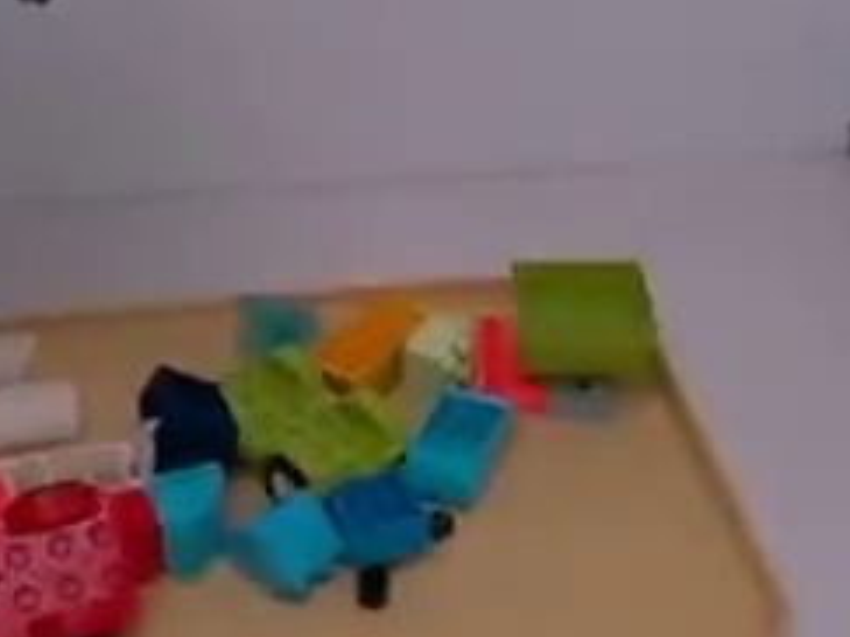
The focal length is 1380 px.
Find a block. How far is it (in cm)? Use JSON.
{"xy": [585, 313], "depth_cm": 63.8}
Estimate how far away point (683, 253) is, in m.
0.755
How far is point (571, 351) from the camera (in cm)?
62.9
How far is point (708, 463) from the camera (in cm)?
59.7
